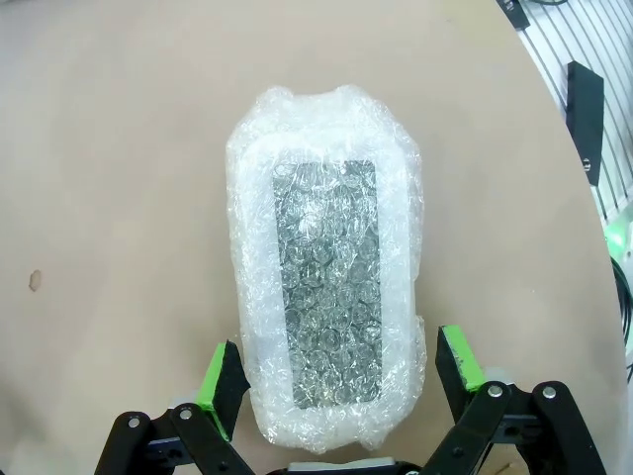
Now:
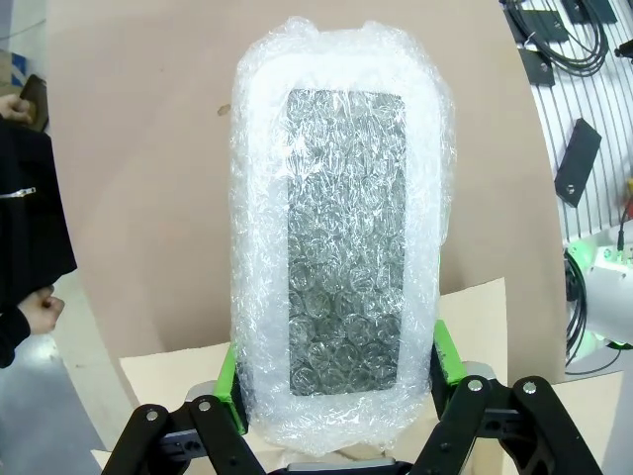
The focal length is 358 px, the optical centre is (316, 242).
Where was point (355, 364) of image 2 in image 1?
moved
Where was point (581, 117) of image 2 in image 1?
[571, 59]
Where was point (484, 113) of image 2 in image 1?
[466, 127]
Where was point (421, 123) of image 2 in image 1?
moved
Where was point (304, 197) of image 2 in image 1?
moved
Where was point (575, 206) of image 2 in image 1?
[595, 184]
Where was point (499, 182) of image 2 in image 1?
[519, 241]
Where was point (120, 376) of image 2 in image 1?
out of view
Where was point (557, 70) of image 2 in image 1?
[525, 3]
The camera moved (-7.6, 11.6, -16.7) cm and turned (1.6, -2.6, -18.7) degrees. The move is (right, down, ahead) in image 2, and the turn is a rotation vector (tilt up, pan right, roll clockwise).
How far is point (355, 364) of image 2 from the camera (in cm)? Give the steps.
Match in image 1: it moved, so can't triangulate
Depth ≈ 11.6 cm
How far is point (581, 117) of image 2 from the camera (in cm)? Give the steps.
Match in image 1: (571, 59)
Lens distortion: too large to triangulate
Depth ≈ 48.5 cm
